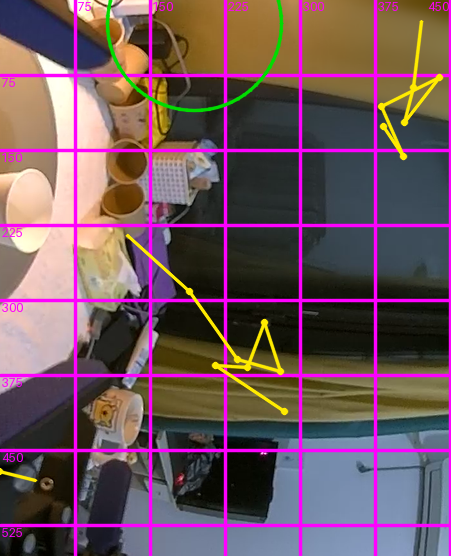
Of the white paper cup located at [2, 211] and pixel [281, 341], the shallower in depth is the white paper cup located at [2, 211].
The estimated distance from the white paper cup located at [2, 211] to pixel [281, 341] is 115 centimetres.
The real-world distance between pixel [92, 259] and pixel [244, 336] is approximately 86 centimetres.
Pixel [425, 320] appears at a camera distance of 126 centimetres.
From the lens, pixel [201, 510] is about 174 centimetres away.
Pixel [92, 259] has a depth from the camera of 55 centimetres.
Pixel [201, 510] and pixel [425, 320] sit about 138 centimetres from each other.
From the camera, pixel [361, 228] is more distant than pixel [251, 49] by 49 centimetres.
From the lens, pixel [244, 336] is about 134 centimetres away.
